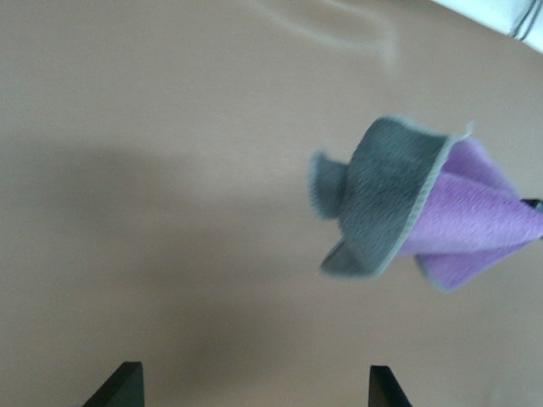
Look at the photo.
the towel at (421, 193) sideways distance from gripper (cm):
right by 8.6
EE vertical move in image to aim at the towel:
up
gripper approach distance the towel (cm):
5.0
